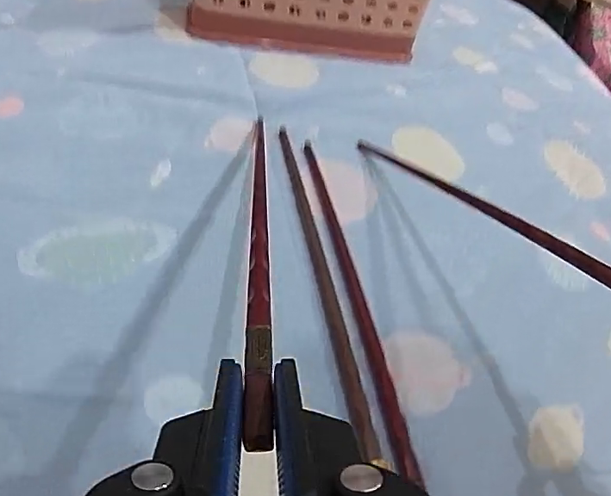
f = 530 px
true distance the spot at pixel <48, 394> to the spot at pixel <49, 131>: 16 cm
true distance the spot at pixel <358, 390> to the spotted blue tablecloth at <50, 160>: 20 cm
true distance the spot at pixel <81, 424> to the spot at pixel <159, 343>: 5 cm
true distance the spot at pixel <158, 234> to the spot at pixel <101, 21>: 22 cm
deeper of the spot at pixel <48, 394> and the spot at pixel <358, 390>: the spot at pixel <358, 390>
closer one (the spot at pixel <101, 21>, the spot at pixel <49, 131>): the spot at pixel <49, 131>
